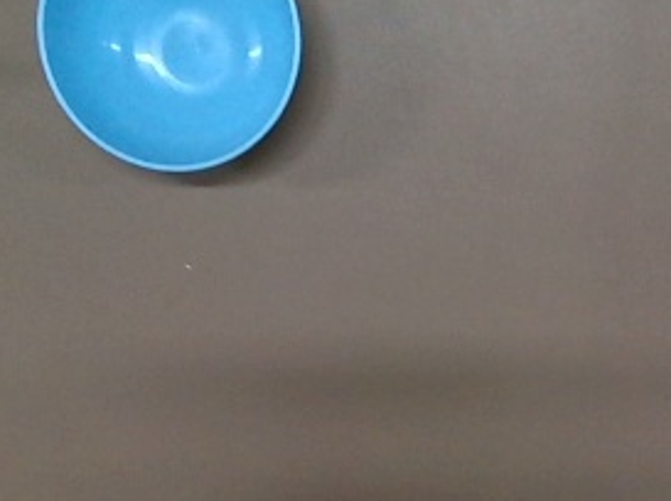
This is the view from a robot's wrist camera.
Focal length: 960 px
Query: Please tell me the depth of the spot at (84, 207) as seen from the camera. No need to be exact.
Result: Approx. 59 centimetres.
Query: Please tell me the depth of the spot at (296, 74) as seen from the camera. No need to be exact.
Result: Approx. 57 centimetres.
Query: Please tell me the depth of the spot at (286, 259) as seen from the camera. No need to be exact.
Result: Approx. 58 centimetres.
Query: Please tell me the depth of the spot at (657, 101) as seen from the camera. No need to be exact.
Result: Approx. 54 centimetres.
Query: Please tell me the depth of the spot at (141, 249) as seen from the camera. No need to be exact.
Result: Approx. 59 centimetres.
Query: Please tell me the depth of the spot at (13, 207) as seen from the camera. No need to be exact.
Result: Approx. 60 centimetres.
